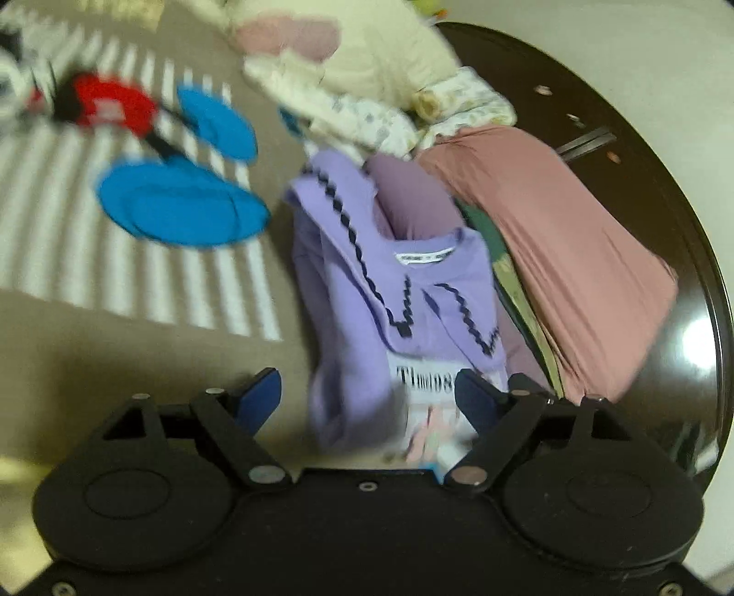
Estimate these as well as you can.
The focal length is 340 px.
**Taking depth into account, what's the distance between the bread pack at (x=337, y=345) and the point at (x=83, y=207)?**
I don't see a bread pack.

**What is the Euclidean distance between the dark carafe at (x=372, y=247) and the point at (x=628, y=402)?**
No dark carafe in view, so I can't say.

**Do you have the bedsheet in sight?**
Yep

**Find the distance between the lilac sweater at (x=367, y=294) and the camera.**
I'd say 21.0 cm.

**please estimate depth for the point at (x=183, y=118)**
Looks like 23.0 cm.

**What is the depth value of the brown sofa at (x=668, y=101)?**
I don't see any brown sofa in this image.

**From this vantage point, how far off is the point at (x=446, y=224)?**
It's about 42.4 cm away.

